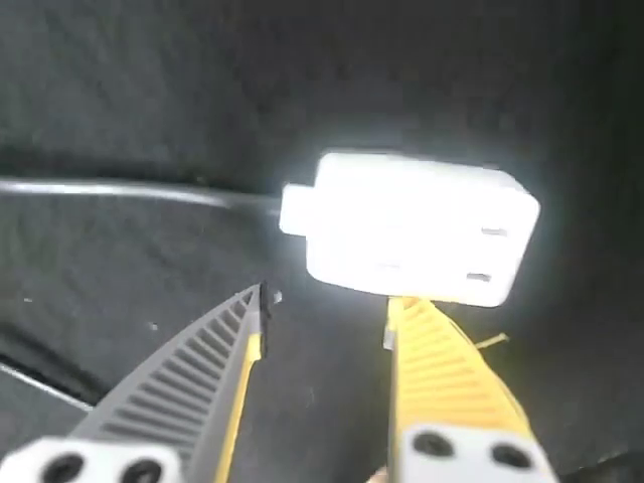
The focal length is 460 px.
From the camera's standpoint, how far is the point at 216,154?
0.12 m

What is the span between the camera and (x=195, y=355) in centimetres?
9.9

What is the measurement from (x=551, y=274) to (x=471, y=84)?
2.56 inches

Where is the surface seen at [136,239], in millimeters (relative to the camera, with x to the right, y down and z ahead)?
(-49, 1, 129)

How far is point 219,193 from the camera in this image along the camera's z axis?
0.12 m

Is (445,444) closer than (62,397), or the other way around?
(445,444)

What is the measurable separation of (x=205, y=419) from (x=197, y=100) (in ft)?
0.24

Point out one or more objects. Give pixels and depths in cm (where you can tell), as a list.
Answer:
- thin cable (130, 189)
- white socket block (412, 226): 10.8 cm

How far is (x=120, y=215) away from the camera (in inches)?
4.96

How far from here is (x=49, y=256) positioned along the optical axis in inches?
5.13

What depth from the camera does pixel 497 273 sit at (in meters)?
0.11

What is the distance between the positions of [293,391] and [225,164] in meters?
0.09

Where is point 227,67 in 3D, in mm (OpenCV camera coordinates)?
(-20, -40, 109)

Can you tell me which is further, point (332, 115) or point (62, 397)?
point (62, 397)

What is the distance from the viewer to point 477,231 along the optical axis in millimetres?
106

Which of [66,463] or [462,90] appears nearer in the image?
[66,463]

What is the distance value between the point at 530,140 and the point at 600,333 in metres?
0.07

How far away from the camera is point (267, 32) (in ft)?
0.35
